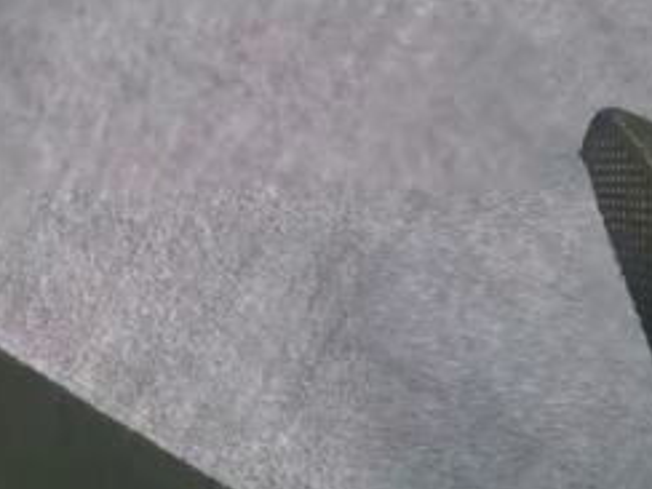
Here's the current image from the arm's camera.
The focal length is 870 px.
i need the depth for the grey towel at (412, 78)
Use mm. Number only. 231
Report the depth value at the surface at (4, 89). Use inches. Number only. 9.8
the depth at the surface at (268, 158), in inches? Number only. 9.6
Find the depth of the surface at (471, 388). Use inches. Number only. 9.9
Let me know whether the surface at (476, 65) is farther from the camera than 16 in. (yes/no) no
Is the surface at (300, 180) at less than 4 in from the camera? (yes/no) no
